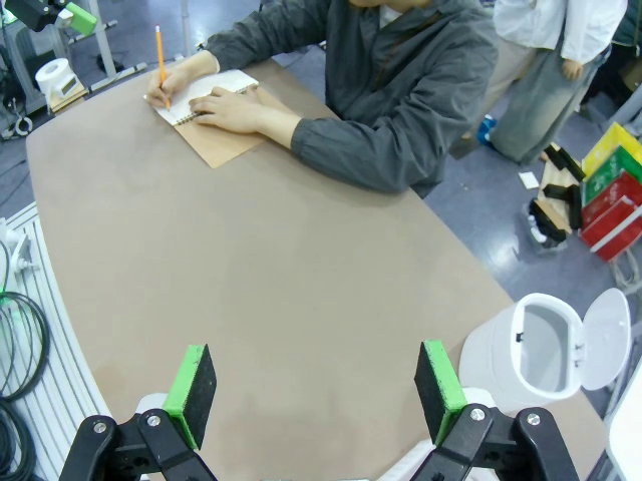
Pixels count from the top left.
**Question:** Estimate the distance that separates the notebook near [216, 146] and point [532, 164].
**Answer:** 218.8 cm

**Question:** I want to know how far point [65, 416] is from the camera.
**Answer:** 48.3 cm

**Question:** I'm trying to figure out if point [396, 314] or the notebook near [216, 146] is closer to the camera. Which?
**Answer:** point [396, 314]

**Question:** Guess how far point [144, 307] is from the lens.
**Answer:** 46.9 cm

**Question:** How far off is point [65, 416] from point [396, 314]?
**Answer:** 60.0 cm

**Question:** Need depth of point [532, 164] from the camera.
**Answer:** 208.2 cm

